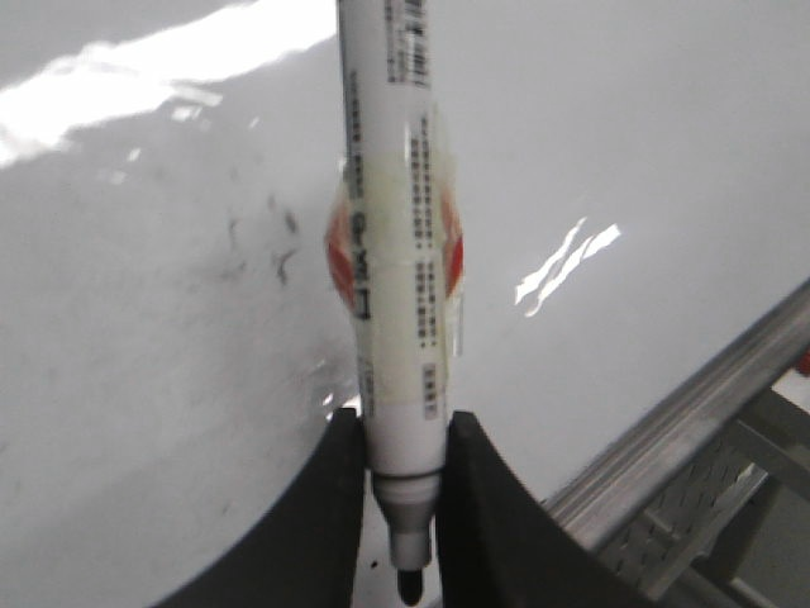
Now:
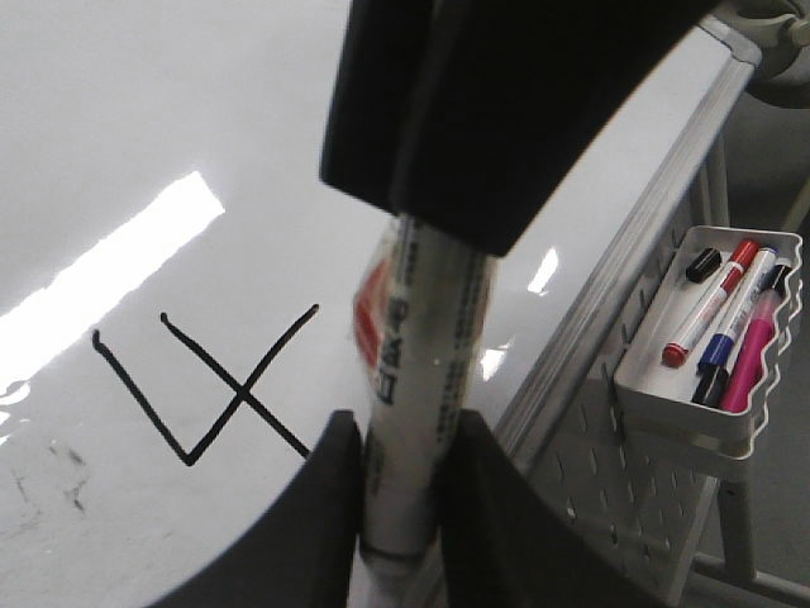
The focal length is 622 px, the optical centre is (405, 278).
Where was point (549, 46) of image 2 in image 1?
moved
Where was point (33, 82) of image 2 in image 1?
out of view
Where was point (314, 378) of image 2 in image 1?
[540, 243]
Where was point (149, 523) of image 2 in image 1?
[345, 324]
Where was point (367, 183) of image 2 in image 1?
moved
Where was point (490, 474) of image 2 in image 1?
on the gripper
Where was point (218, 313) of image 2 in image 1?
[466, 128]
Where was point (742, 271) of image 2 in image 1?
out of view
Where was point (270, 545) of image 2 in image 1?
on the gripper
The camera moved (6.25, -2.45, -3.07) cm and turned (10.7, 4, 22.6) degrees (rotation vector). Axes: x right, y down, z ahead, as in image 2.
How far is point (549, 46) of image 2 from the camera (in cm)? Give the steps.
Match in image 1: it moved, so can't triangulate
Depth by eye ≈ 7.8 cm
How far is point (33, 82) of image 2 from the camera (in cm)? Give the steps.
Match in image 1: out of view, so can't triangulate
Depth by eye ≈ 25.5 cm
